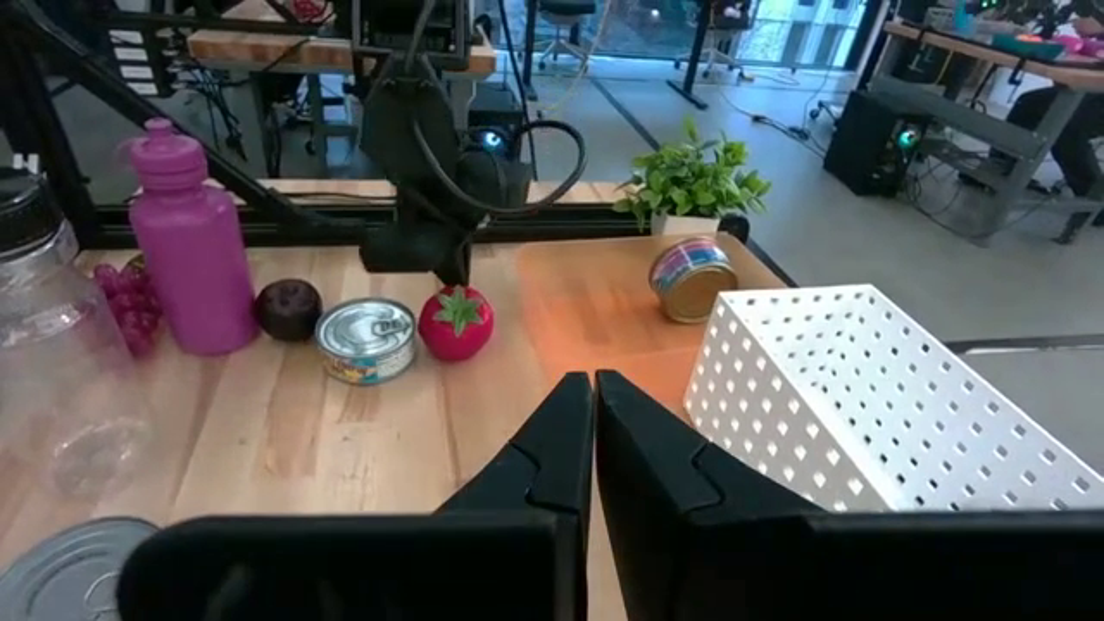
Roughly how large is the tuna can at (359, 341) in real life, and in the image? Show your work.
Actual size ≈ 8.3 cm
Edge pixels: (316, 341), (416, 341)
Size in the image = 416 − 316 = 100 px
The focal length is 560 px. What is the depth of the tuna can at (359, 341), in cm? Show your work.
Distance = focal length × actual size ÷ size in the image = 560 × 8.3 ÷ 100 = 46.5 cm
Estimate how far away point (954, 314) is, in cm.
230.5
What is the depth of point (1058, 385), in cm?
198.8
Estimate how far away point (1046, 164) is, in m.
2.983
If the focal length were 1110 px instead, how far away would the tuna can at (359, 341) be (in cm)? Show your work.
Distance = focal length × actual size ÷ size in the image = 1110 × 8.3 ÷ 100 = 92.1 cm
